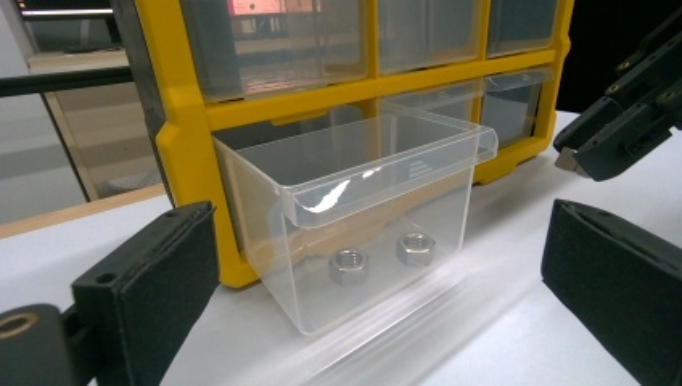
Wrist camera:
The cabinet at <193, 145> is how far from the camera?
Answer: Approximately 0.18 meters.
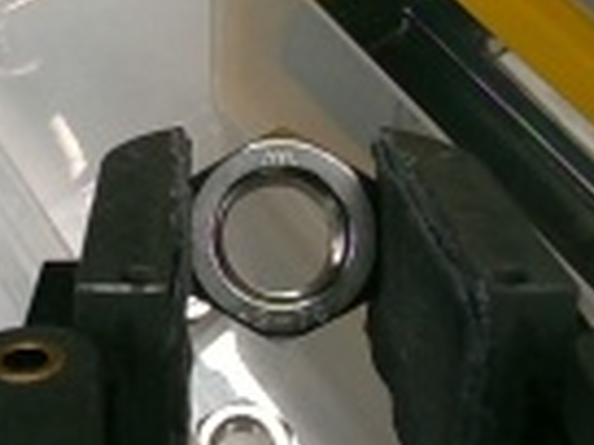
The steel nut at <286, 307> is how far from the camera?
Answer: Approximately 0.09 meters.
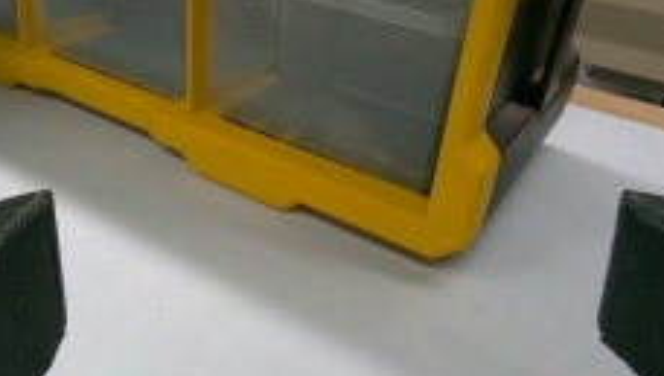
The cabinet at <345, 167> is how far from the camera?
Answer: Approximately 0.26 meters.
